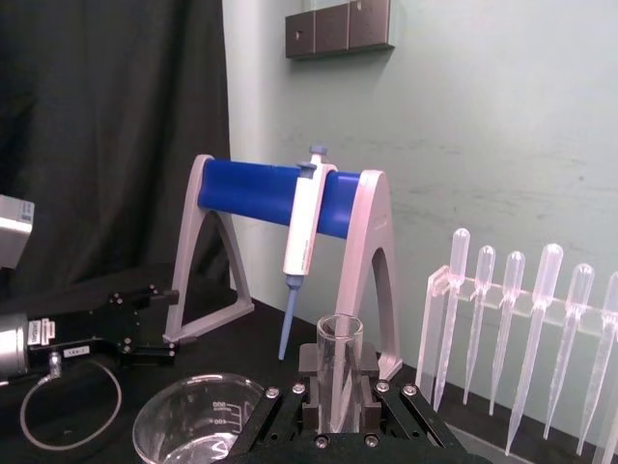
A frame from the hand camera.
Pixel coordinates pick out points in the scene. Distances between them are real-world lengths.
Query: Between the spot at pixel (238, 100) and the spot at pixel (205, 162), what's the distance? Roughly is fine. Tell me briefly.
Result: Estimated: 0.48 meters.
Query: Is it the spot at pixel (205, 162) or the spot at pixel (54, 139) that's closer to the camera? Tell me briefly.
Result: the spot at pixel (205, 162)
Query: Estimate depth: the spot at pixel (238, 100). Roughly is fine. Tell me briefly.
Result: About 0.96 meters.
Query: Report the depth value at the spot at pixel (531, 194). Roughly is fine. Answer in a sentence.
Result: I'd estimate 0.65 meters.
Query: How far would I have to move to get from the spot at pixel (531, 194) to the spot at pixel (308, 203) in a straight line? Roughly is fine. Tell me briefly.
Result: About 0.46 meters apart.
Query: depth from camera for the spot at pixel (308, 203)
Roughly is fine. Tell me briefly.
Result: Maybe 0.39 meters.
